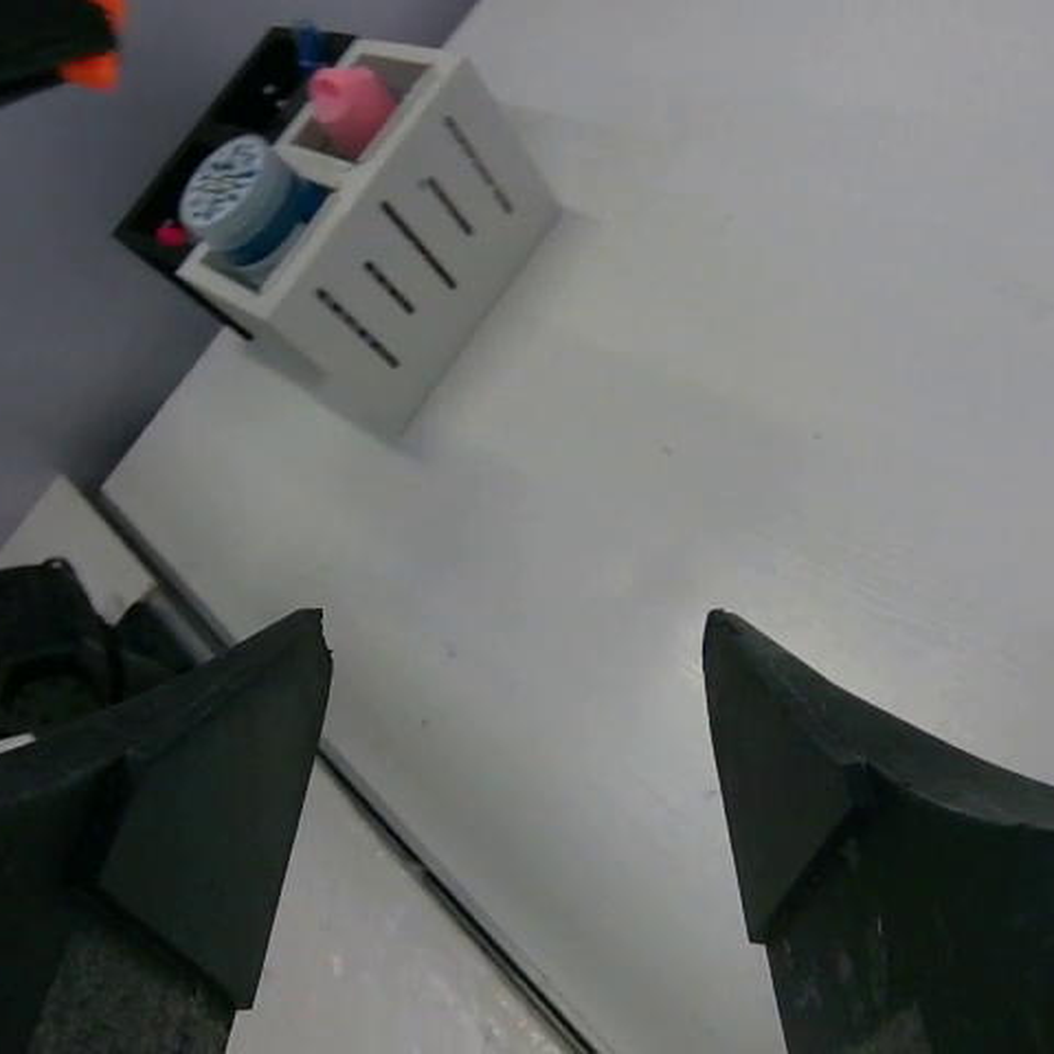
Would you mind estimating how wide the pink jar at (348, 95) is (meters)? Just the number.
0.045
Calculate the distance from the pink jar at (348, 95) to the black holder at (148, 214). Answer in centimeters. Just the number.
20.0
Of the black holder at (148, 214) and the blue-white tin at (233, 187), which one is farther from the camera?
black holder
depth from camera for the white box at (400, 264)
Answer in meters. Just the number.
0.507
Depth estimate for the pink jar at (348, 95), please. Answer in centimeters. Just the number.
47.0
